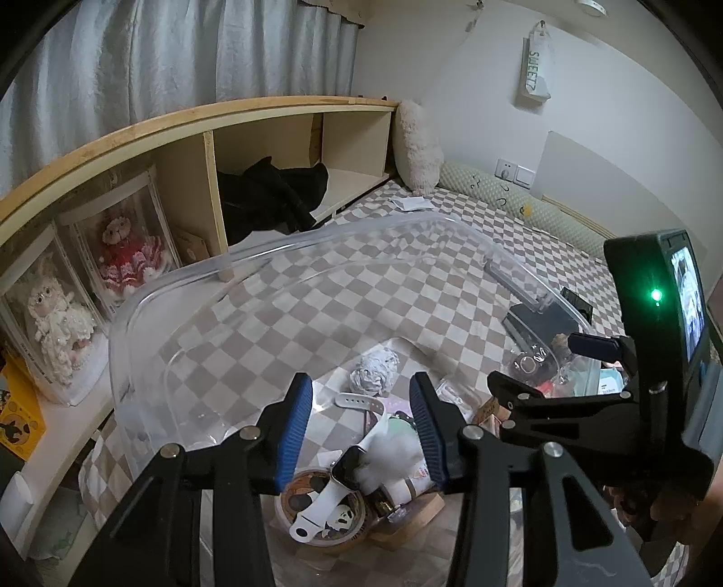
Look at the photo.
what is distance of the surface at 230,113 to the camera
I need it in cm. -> about 27.2 cm
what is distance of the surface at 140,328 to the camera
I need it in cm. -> about 13.7 cm
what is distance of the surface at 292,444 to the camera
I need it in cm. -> about 8.5 cm
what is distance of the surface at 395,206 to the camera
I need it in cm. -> about 78.3 cm
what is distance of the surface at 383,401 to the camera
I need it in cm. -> about 34.4 cm
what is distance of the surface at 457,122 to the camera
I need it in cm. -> about 92.2 cm
